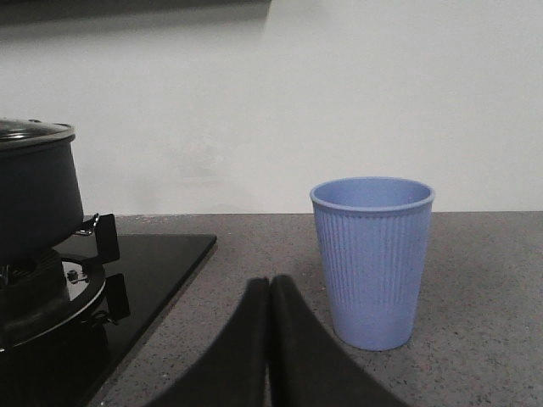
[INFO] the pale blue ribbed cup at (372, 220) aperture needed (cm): 6.5
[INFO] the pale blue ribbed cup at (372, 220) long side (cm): 12.3
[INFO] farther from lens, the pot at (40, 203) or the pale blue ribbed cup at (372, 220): pot
